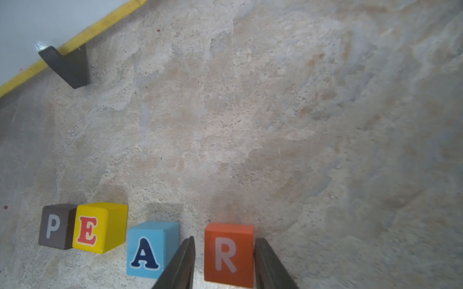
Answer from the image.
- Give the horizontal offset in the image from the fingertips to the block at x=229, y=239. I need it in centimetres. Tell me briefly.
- Probably 0.2cm right.
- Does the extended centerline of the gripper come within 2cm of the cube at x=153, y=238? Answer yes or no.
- no
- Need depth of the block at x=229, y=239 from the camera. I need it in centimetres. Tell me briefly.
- Around 8.9cm.
